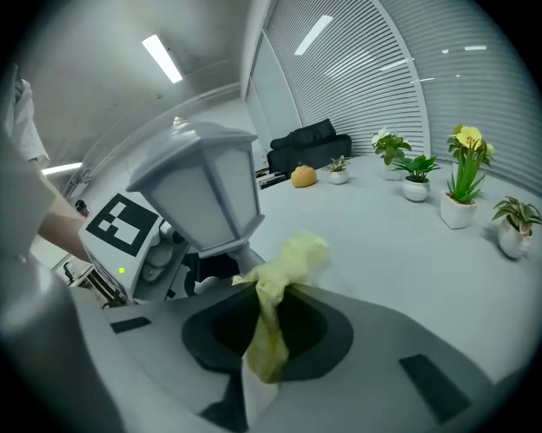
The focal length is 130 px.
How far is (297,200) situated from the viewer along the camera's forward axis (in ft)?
1.284

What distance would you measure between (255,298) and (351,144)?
3.275 feet

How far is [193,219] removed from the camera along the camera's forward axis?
0.206 ft

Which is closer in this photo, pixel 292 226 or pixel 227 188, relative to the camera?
pixel 227 188

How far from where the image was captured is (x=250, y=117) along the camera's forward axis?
2963 mm

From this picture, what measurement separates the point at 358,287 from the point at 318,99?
1.303m

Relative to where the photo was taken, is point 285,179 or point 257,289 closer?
point 257,289

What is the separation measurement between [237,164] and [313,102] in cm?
133.8

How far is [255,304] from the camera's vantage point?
0.092 meters

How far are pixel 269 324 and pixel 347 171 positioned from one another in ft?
1.474

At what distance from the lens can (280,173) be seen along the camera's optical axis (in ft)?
3.666

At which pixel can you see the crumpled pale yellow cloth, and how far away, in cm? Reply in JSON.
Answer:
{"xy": [288, 259], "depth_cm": 10.8}

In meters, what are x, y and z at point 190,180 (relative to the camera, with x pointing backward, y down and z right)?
(-0.050, -0.016, -0.035)

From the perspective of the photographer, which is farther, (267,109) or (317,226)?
(267,109)

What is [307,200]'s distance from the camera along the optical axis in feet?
1.226

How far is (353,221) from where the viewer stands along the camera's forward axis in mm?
226

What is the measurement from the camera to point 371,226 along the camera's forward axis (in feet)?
0.651

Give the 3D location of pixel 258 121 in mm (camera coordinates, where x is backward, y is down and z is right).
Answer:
(-2502, -2111, -272)
